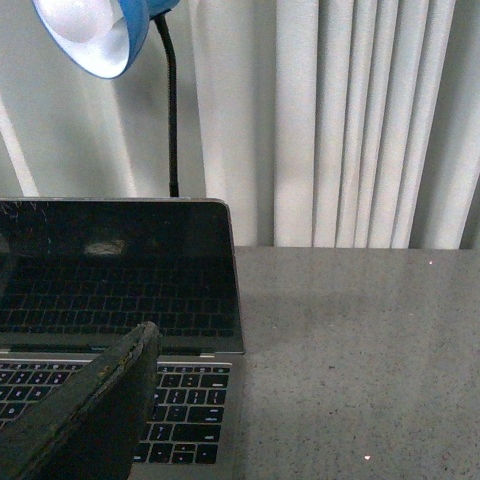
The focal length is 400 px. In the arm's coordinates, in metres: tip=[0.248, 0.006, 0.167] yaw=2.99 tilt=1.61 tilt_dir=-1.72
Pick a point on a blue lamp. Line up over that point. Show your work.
Blue lamp: at (91, 30)
Going straight down, the gripper lands: below the image
Gap right in the image ≈ -0.177 m
Gap up in the image ≈ 0.317 m
Image right, in the arm's axes = (cos(yaw), sin(yaw)) = (cos(2.99), sin(2.99)) = (-0.989, 0.151)
Image up, in the arm's axes = (-sin(yaw), cos(yaw)) = (-0.151, -0.989)
Move = gap right * image right + gap up * image up = -0.177 * (-0.989, 0.151) + 0.317 * (-0.151, -0.989) = (0.127, -0.340) m
New position = tip + move = (0.248, 0.006) + (0.127, -0.340) = (0.375, -0.334) m
Distance to move = sqrt(0.127^2 + (-0.340)^2) = 0.363 m
Lined up before the move (within 0.02 m)? 0.363 >= 0.02, so no
